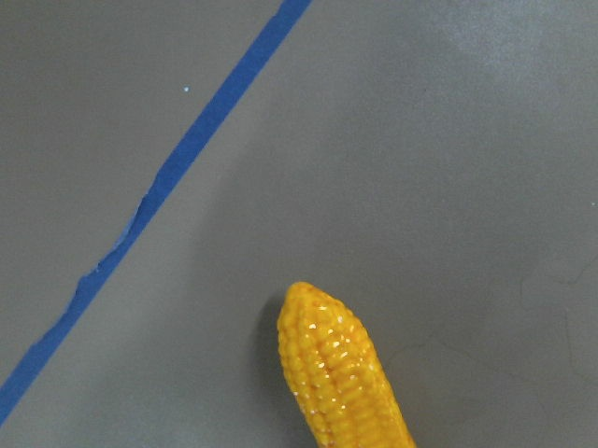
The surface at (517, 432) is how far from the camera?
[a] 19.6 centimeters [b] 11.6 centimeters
a
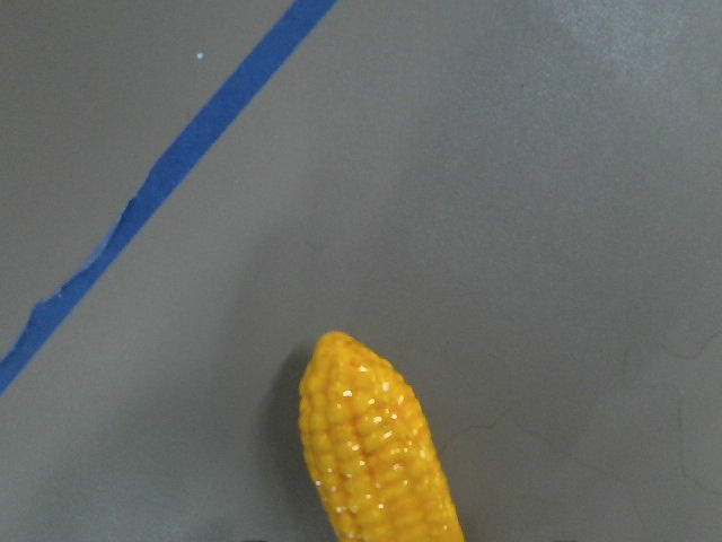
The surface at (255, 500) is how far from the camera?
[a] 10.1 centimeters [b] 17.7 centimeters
b
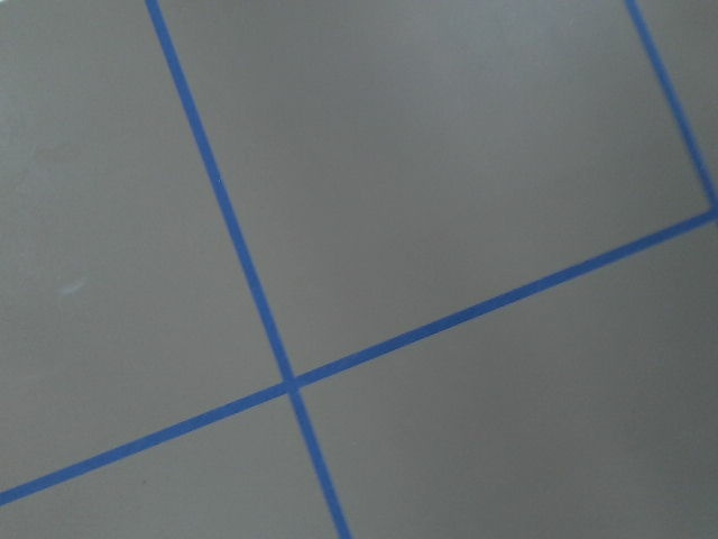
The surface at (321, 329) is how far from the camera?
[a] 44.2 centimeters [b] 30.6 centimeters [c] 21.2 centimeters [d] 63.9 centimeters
a
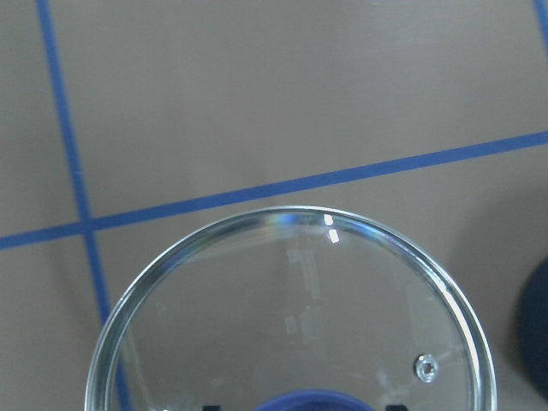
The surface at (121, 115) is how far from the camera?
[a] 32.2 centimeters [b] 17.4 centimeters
a
